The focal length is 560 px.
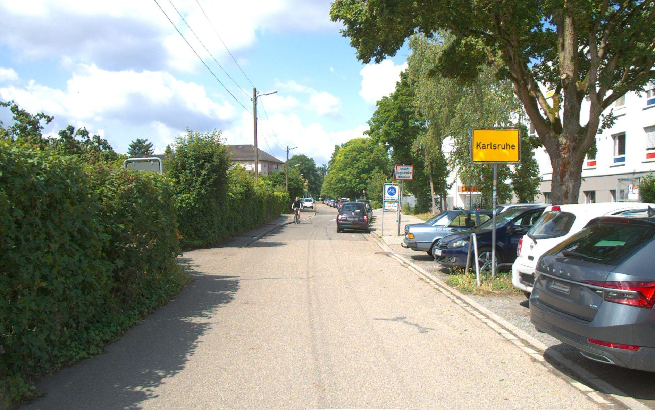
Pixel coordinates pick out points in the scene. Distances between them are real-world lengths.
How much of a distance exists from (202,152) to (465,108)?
11.8m

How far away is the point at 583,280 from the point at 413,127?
1719 inches

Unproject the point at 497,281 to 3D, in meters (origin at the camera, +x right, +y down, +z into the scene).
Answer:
(3.05, 1.32, 10.05)

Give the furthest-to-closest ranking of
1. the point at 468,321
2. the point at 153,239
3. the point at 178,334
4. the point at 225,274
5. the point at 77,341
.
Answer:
the point at 225,274
the point at 153,239
the point at 468,321
the point at 178,334
the point at 77,341

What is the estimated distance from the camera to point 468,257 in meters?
12.1

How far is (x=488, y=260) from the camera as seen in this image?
1209 centimetres

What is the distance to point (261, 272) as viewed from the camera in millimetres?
12213

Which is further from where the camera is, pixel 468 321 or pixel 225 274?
pixel 225 274

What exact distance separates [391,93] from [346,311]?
1906 inches

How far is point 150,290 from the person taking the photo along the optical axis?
26.7ft

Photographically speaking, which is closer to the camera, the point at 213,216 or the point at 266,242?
the point at 213,216

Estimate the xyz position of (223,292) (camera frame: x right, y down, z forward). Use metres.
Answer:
(-1.73, 1.40, 9.38)

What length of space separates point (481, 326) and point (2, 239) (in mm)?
5495

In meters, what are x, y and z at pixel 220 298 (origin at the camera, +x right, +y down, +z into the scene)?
(-1.67, 1.39, 8.76)

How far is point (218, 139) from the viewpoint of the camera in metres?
18.2

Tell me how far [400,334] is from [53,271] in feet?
12.7

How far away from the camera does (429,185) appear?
165ft

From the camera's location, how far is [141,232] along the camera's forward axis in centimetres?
767

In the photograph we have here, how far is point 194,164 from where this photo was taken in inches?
704

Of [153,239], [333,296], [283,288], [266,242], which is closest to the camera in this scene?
[153,239]

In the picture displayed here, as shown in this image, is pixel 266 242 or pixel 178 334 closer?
pixel 178 334

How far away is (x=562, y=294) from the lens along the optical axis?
5012mm

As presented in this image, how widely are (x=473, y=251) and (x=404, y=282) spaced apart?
1792 mm
